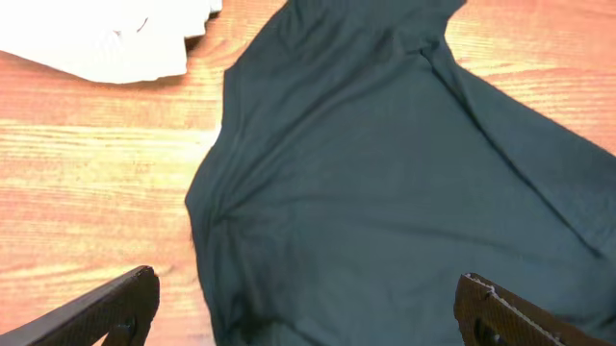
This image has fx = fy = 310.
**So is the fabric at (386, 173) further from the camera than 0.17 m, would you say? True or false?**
True

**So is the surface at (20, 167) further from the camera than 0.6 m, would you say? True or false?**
False

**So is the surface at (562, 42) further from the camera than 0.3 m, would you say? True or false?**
True

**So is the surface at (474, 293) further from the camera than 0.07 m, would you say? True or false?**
True

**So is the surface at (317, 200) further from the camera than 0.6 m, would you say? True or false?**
False

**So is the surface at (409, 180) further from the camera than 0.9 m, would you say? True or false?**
False

